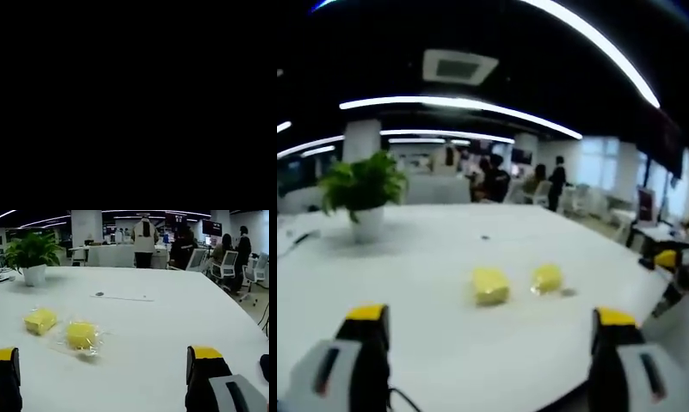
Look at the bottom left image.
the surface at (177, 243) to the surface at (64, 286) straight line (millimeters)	1758
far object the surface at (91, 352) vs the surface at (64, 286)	surface at (64, 286)
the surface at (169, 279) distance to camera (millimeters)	893
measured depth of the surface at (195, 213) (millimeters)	4391
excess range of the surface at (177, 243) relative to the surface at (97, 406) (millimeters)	1687
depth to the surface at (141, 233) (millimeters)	2369
